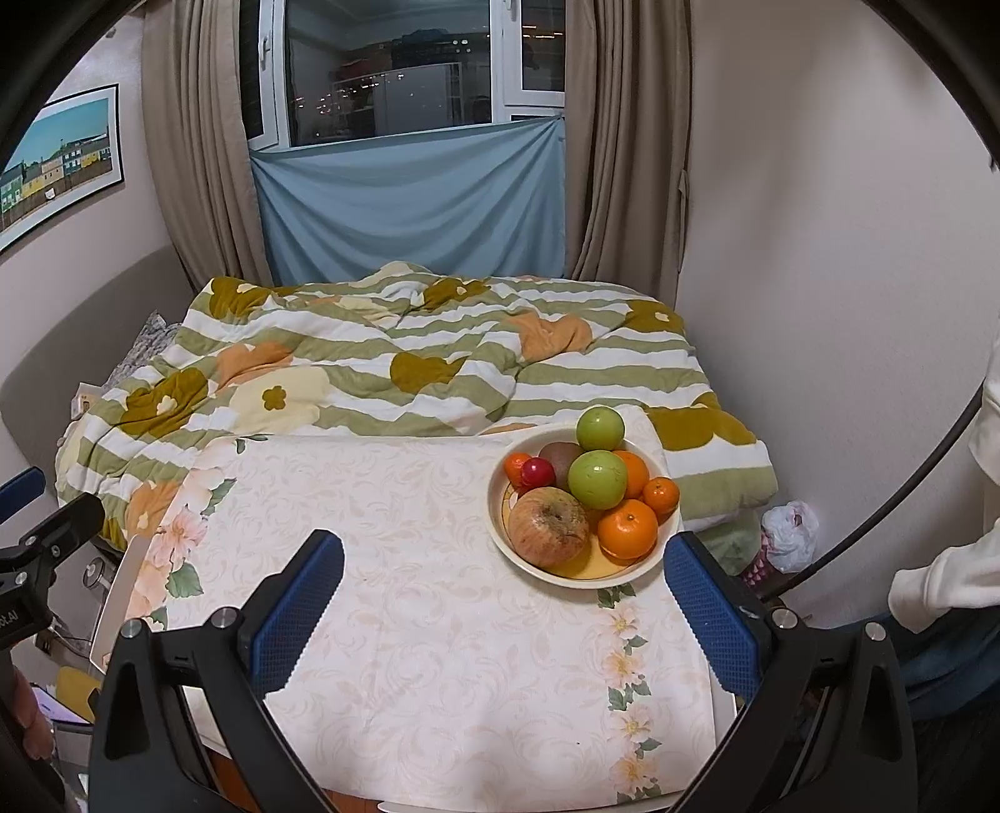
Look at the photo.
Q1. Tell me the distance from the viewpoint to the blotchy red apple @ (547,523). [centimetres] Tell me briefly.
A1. Seen from the camera, the blotchy red apple @ (547,523) lies at a depth of 30.7 centimetres.

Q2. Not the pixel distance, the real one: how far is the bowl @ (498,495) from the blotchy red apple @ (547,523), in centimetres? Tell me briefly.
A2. The Euclidean distance from the bowl @ (498,495) to the blotchy red apple @ (547,523) measures 9.7 centimetres.

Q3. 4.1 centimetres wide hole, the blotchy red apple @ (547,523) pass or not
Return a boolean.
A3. false

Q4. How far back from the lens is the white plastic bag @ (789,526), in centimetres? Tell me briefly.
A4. In this image, the depth of the white plastic bag @ (789,526) is roughly 62.6 centimetres.

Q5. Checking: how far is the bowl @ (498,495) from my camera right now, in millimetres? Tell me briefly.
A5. In this image, the depth of the bowl @ (498,495) is roughly 396 millimetres.

